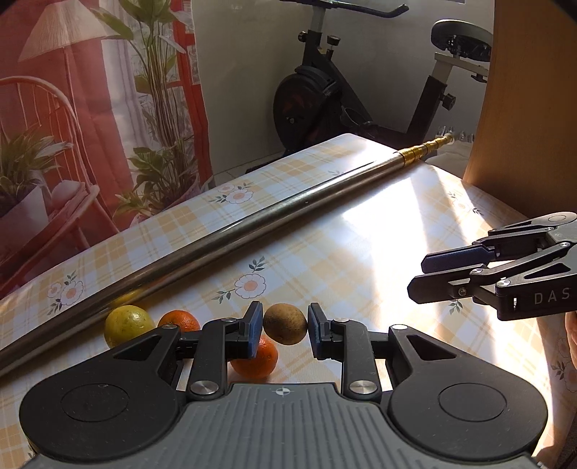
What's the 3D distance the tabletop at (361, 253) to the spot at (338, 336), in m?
Roughly 0.191 meters
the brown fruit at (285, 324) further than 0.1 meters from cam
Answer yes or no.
Yes
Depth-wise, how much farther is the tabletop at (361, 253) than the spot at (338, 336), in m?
Roughly 0.179 meters
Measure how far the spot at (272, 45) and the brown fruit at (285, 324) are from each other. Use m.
Roughly 1.486 meters
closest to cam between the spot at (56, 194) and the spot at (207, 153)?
The spot at (56, 194)
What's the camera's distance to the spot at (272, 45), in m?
Roughly 1.145 meters
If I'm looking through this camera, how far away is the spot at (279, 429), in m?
Roughly 0.045 meters
